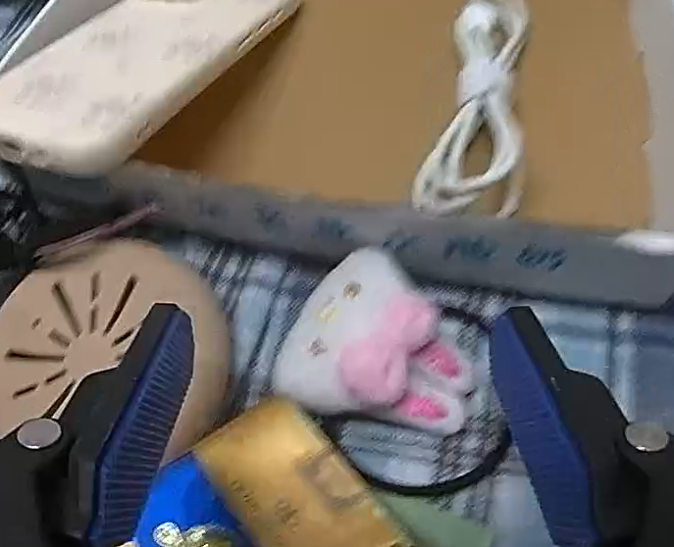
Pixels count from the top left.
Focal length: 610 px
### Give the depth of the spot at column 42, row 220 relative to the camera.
It's 19.2 cm away.

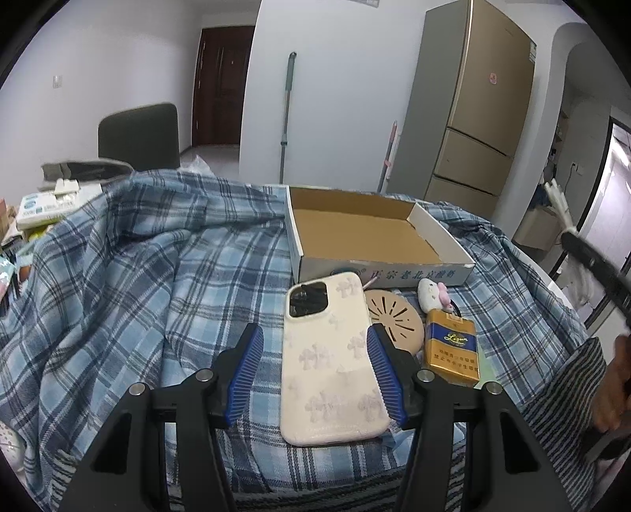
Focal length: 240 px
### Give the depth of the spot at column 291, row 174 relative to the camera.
It's 139.0 cm away.

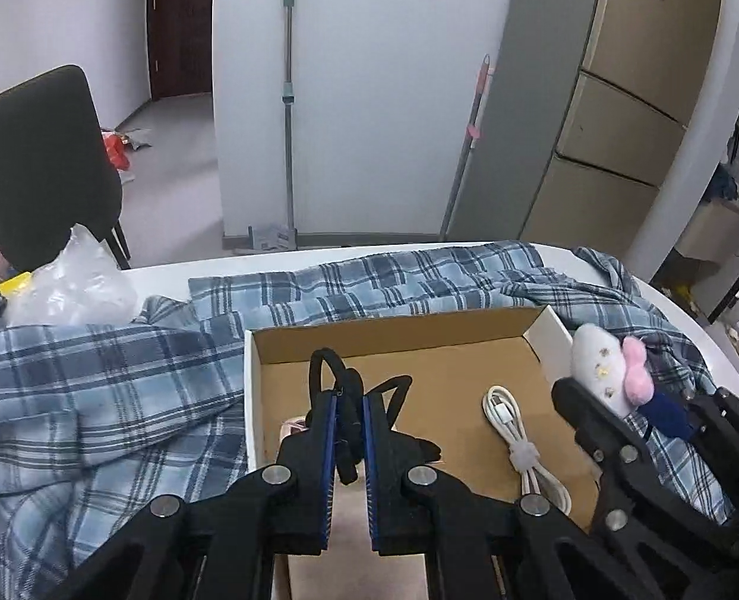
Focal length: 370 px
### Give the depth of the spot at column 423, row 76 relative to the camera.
It's 106.5 cm away.

